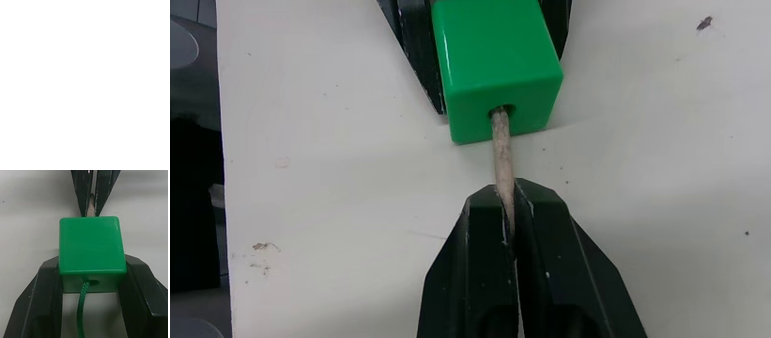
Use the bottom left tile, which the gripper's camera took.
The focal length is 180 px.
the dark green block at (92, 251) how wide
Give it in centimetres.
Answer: approximately 3 cm
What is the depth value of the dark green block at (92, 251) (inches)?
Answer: approximately 3 in
